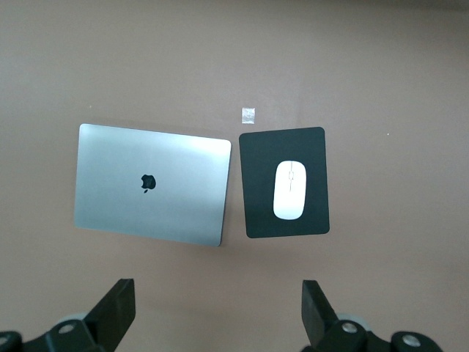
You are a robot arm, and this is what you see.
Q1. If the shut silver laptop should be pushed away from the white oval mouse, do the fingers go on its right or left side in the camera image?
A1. right

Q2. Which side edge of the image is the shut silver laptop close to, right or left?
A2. left

